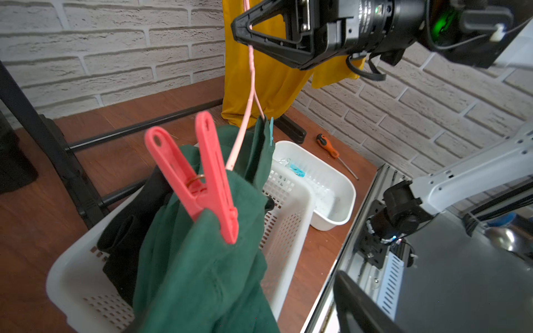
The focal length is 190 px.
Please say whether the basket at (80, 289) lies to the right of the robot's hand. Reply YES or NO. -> NO.
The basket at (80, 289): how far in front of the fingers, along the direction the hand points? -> 3.0in.
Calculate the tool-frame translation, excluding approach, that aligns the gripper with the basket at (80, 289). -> Left 8.5in, then down 5.1in.
